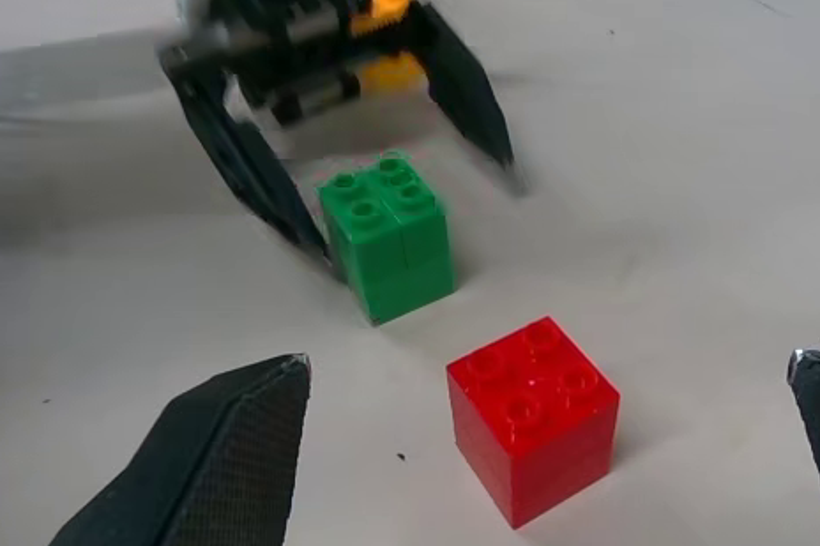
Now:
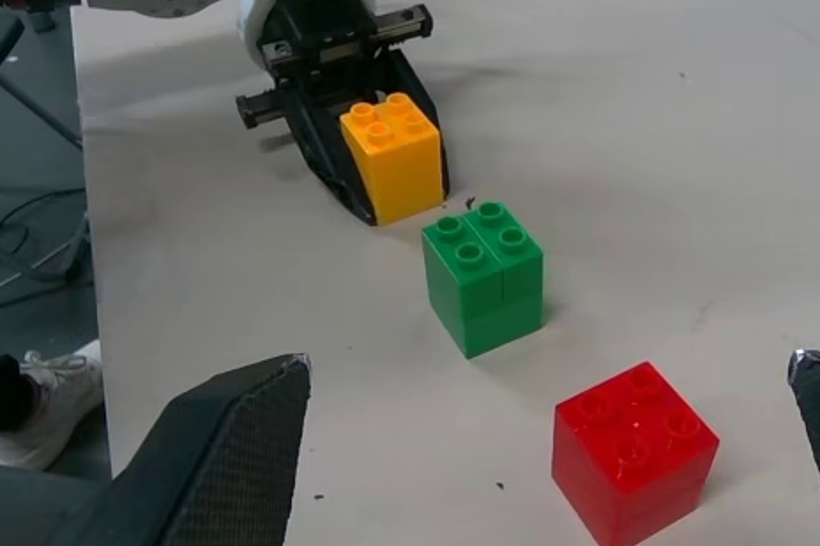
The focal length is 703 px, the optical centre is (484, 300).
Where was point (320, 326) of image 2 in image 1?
[219, 297]
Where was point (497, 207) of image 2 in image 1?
[397, 163]
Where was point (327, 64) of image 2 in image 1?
moved
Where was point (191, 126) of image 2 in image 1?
[98, 97]
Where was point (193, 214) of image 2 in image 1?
[92, 186]
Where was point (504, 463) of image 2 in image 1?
[406, 434]
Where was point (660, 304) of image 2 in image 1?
[580, 264]
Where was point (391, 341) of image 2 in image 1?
[293, 311]
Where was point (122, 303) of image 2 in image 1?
[8, 280]
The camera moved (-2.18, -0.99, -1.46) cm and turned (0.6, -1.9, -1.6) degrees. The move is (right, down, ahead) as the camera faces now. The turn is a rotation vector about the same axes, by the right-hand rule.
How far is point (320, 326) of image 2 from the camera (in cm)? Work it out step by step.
Match in image 1: (219, 297)
Lens distortion: small
Without the rotation = (219, 297) rotated by (-0.6, 1.9, 1.6) degrees = (245, 297)
Parallax in x = 245 - 320 = -75 px
Pixels from centre = 245 - 484 = -239 px
Depth = (focal length * move right - pixels from centre * move ahead) / parallax = (703 * (-2.18) - (-239) * (-1.46)) / (-75) = (-1532.54 - 348.94) / (-75) = -1881.48 / (-75) = 25.1 cm
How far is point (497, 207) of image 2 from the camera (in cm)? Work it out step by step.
Match in image 1: (397, 163)
Lens distortion: small
Without the rotation = (397, 163) rotated by (-0.6, 1.9, 1.6) degrees = (424, 169)
Parallax in x = 424 - 497 = -73 px
Pixels from centre = 424 - 484 = -60 px
Depth = (focal length * move right - pixels from centre * move ahead) / parallax = (703 * (-2.18) - (-60) * (-1.46)) / (-73) = (-1532.54 - 87.6) / (-73) = -1620.14 / (-73) = 22.2 cm
